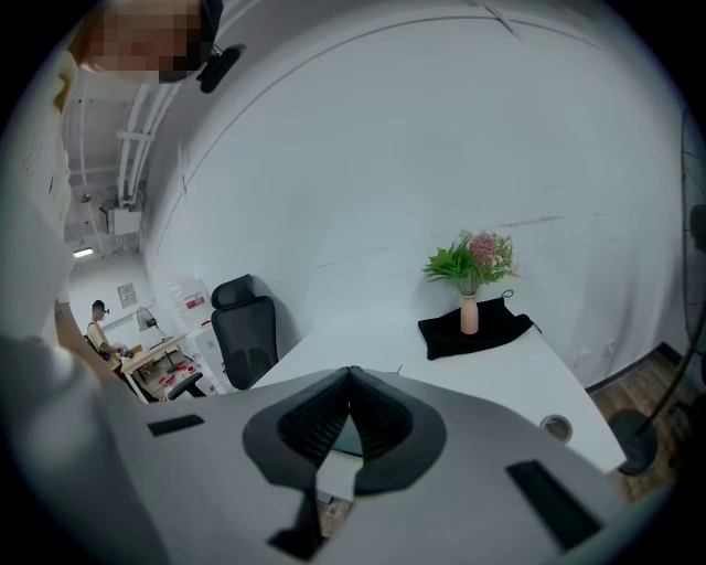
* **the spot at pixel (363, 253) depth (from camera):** 25.1 in
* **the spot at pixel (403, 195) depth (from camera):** 20.8 in
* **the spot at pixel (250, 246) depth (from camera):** 33.4 in
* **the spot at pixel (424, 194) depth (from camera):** 19.8 in
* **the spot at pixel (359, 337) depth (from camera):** 25.4 in
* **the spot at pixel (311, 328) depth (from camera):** 33.2 in
